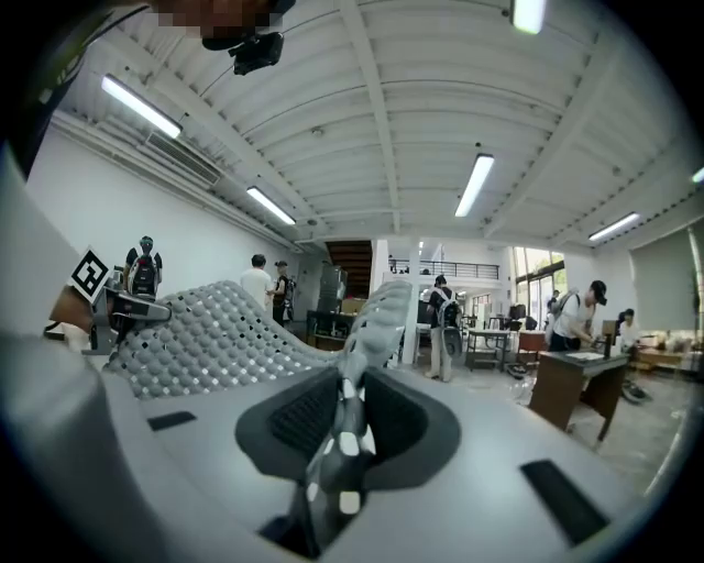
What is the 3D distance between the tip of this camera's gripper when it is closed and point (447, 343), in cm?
259.3

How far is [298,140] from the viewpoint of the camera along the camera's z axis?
5.312 ft

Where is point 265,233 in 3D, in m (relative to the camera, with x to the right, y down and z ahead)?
(-1.992, -1.078, 3.438)

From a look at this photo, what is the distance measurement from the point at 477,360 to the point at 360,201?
3684 millimetres

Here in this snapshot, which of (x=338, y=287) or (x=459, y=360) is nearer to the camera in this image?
(x=459, y=360)

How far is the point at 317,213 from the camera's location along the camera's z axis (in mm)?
3345

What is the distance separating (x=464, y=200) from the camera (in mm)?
1945

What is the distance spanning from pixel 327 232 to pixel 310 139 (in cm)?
231.2

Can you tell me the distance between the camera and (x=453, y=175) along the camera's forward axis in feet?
6.342

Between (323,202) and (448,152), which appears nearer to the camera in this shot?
(448,152)

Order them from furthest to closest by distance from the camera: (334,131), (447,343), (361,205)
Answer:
(361,205) → (447,343) → (334,131)

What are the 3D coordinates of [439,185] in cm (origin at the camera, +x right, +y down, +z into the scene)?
(130.9, -147.6, 219.3)

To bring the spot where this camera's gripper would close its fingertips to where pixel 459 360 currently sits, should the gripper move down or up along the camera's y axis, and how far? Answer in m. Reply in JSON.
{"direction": "down", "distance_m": 1.518}

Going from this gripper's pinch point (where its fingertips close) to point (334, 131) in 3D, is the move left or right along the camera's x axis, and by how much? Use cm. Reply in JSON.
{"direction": "left", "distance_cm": 20.9}

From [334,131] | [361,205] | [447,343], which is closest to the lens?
[334,131]

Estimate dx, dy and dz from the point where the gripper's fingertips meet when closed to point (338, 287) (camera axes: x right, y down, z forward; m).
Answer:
(-0.366, 0.093, 3.820)

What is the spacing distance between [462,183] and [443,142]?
83.8 centimetres

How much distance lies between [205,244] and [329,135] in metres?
2.920

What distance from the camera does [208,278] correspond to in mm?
2639

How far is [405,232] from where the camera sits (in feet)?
11.008

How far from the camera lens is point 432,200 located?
8.542 ft

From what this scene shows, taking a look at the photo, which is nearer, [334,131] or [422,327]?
[334,131]

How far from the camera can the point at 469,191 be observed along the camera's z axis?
175.5 cm

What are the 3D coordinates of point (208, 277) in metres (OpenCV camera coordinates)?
(-2.822, -0.073, 2.639)

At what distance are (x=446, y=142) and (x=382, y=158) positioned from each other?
32.06 inches

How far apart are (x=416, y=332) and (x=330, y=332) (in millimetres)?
1772

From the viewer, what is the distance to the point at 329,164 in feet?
6.676
